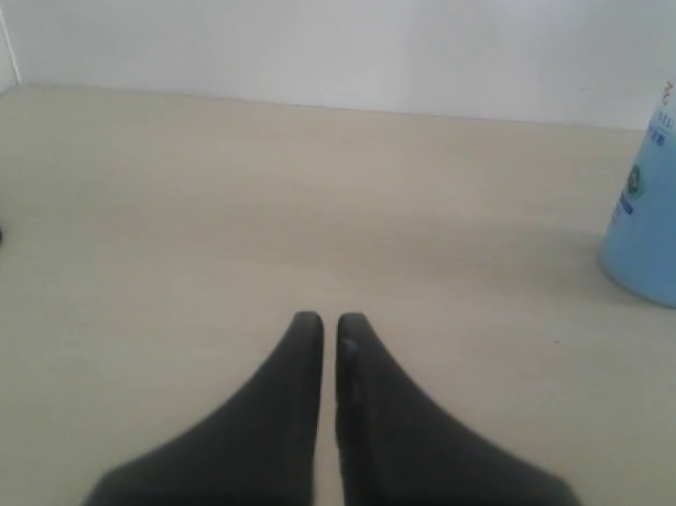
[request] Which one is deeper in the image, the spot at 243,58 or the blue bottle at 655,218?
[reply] the spot at 243,58
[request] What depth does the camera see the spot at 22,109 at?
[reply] approx. 24.4 inches
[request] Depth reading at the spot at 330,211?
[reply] approx. 18.2 inches
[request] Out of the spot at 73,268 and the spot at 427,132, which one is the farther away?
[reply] the spot at 427,132
